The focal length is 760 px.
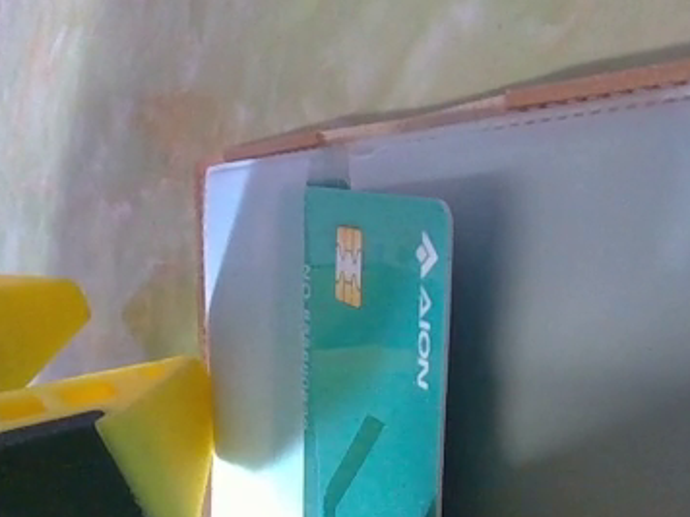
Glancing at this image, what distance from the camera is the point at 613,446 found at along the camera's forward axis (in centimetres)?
8.4

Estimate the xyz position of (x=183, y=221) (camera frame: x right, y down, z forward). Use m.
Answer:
(-0.042, -0.010, 0.203)

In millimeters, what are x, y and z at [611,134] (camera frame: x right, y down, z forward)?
(32, -15, 88)

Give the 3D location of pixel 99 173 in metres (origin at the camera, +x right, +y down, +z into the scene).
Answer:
(-0.083, -0.029, 0.268)

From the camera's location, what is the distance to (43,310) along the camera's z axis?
24.2 cm

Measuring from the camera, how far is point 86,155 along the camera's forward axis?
0.929ft

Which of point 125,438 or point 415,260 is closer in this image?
point 415,260

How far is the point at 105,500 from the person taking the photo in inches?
5.27

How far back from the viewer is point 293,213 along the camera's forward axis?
0.147 meters

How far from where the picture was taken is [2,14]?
442 millimetres

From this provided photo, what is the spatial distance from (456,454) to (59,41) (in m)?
0.287

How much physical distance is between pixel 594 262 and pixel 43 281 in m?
0.198

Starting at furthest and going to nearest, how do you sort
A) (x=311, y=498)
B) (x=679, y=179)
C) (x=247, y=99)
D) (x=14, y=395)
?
(x=247, y=99) > (x=14, y=395) > (x=311, y=498) > (x=679, y=179)

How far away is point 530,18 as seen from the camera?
102 millimetres

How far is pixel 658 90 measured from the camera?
0.084 metres

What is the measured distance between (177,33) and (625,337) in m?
0.168

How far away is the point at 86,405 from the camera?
0.139 meters

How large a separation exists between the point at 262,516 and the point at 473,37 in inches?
4.01

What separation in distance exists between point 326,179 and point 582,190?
5.9 cm

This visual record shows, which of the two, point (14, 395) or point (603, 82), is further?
point (14, 395)

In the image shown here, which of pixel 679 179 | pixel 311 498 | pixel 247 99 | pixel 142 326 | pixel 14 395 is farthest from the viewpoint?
pixel 142 326

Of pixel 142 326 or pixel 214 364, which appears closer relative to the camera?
pixel 214 364
